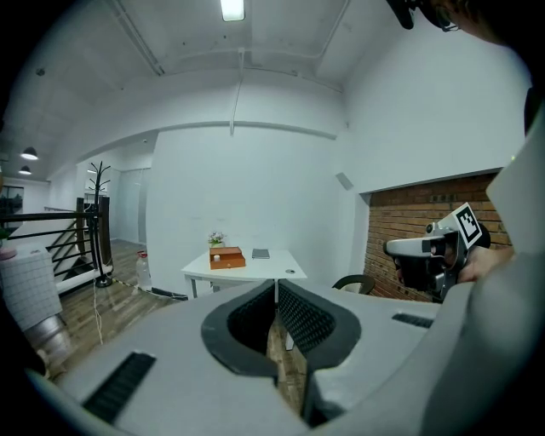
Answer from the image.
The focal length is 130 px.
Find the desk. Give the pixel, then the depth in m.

(255,267), 0.9 metres

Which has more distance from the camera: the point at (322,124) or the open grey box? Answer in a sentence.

The camera can't see the open grey box from here.

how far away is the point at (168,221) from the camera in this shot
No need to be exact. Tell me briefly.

Somewhere near 1.3 metres.

